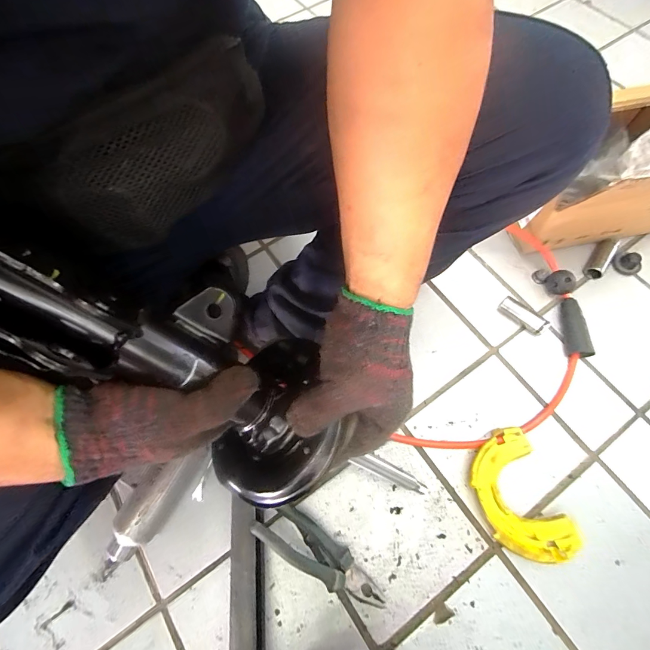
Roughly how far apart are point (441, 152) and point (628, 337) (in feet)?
2.268

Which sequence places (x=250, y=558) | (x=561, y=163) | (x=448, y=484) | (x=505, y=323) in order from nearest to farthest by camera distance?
(x=561, y=163), (x=250, y=558), (x=448, y=484), (x=505, y=323)

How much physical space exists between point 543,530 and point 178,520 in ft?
1.746

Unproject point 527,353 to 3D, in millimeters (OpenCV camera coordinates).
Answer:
(354, 51, 608)

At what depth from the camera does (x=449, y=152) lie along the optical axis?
0.225m

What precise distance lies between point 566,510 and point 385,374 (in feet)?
1.538

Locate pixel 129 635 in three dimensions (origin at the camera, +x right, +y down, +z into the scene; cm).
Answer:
(-27.0, 43.0, 48.0)

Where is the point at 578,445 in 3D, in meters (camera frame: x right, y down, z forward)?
(0.401, 0.191, 0.550)

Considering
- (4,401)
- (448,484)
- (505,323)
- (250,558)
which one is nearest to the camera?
(4,401)

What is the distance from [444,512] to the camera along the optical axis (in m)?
0.520

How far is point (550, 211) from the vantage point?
56.0 cm

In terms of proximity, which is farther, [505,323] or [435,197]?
[505,323]

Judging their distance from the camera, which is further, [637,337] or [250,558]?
[637,337]

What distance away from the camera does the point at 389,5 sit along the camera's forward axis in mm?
184

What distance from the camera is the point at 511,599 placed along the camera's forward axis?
1.582 ft

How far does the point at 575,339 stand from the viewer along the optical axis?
60.0 cm

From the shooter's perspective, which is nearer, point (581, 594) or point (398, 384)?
point (398, 384)

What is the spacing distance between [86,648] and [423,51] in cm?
76.8

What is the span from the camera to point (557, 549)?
480 millimetres

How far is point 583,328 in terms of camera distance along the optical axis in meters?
0.599

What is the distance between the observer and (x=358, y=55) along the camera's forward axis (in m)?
0.203

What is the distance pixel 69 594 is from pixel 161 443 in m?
0.476

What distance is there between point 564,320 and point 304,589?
0.606 metres
